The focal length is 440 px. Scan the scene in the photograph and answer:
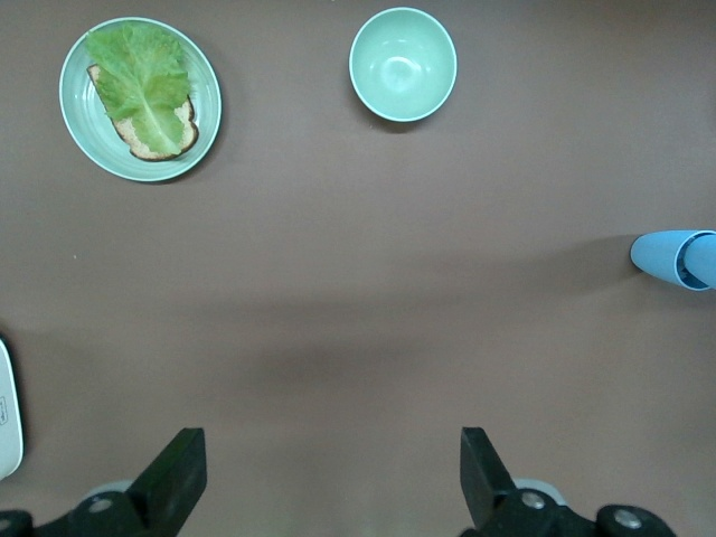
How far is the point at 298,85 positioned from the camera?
0.582 metres

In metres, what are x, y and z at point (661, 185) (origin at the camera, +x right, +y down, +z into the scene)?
(0.445, -0.131, 0.638)

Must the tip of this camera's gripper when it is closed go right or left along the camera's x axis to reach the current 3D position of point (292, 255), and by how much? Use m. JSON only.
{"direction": "left", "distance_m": 0.088}

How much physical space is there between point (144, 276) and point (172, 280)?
3.9cm

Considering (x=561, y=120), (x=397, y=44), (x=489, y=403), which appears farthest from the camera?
(x=489, y=403)

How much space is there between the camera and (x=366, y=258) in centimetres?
62.7

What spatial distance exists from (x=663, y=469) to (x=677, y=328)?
9.63 inches

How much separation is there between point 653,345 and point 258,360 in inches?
24.24

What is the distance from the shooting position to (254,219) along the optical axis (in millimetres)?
607

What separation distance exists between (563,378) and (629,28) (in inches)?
20.30

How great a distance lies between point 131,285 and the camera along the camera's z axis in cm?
61.1

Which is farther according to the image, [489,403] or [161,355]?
[489,403]

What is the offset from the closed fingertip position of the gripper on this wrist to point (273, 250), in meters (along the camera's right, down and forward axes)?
(-0.115, -0.095, 0.452)

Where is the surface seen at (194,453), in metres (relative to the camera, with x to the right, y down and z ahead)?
(-0.055, 0.059, 0.142)

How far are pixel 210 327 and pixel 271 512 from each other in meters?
0.317

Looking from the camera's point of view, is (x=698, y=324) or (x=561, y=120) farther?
(x=698, y=324)

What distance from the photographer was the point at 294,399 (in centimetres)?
65.5

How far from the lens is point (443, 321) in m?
0.650

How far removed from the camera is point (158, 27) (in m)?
0.536

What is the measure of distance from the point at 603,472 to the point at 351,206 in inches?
23.70

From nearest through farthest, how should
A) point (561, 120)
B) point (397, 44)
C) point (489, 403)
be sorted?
point (397, 44)
point (561, 120)
point (489, 403)

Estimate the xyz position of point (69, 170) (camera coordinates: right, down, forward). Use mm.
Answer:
(-394, -139, 580)

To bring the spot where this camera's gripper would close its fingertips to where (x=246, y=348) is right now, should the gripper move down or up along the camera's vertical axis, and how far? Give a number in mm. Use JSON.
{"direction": "down", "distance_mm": 48}

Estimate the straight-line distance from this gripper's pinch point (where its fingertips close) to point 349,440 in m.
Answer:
0.545

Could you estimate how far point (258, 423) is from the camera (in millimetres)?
658

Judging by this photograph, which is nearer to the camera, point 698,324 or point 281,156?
point 281,156

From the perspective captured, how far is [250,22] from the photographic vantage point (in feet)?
1.852
